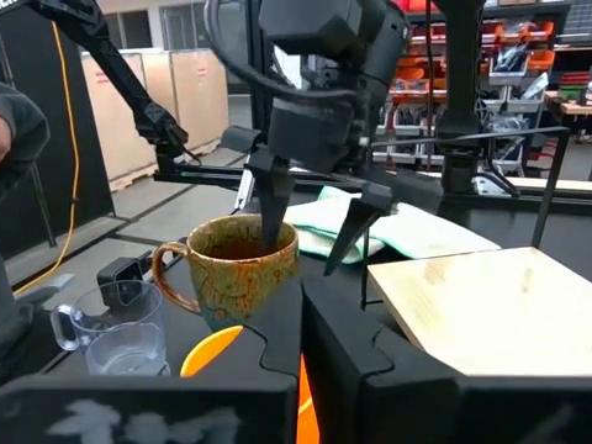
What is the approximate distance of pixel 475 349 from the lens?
32.1 centimetres

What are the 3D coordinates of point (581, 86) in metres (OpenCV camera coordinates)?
(1.664, -0.791, 2.498)

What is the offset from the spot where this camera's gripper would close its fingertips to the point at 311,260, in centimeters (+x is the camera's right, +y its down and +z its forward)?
(2.0, 3.4, 44.6)

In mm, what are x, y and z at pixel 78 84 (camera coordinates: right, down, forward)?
(-1583, -1002, 2767)

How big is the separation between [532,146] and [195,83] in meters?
3.386

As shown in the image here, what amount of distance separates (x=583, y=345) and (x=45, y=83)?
3011mm

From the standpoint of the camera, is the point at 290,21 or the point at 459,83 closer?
the point at 290,21

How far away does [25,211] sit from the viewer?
2503 mm

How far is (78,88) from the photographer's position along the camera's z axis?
2.771m

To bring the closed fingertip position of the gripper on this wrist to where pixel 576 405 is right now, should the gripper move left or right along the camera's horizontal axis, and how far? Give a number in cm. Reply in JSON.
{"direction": "right", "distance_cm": 2.5}

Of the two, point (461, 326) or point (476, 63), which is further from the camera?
point (476, 63)

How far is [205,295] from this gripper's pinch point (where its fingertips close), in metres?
0.243

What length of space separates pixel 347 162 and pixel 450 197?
48.2cm

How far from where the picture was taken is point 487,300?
14.91 inches

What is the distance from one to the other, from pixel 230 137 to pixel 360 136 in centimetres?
11.3

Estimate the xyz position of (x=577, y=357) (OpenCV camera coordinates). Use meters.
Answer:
(0.203, 0.098, 0.307)

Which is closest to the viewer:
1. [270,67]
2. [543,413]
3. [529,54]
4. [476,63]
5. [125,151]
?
[543,413]

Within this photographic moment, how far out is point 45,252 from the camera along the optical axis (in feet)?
8.813

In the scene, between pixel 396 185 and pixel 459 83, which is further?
pixel 459 83

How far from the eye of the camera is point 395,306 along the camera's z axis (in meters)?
0.378

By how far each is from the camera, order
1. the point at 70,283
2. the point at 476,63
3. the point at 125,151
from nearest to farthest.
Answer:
the point at 476,63 → the point at 70,283 → the point at 125,151

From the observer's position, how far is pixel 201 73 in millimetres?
4583

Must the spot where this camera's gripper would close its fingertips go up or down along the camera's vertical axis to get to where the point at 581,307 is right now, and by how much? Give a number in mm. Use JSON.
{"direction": "down", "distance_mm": 54}

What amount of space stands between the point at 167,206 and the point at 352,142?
3.451 metres

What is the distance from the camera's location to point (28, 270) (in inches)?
97.51

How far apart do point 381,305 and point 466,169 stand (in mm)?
363

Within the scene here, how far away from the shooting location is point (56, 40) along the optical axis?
2512 millimetres
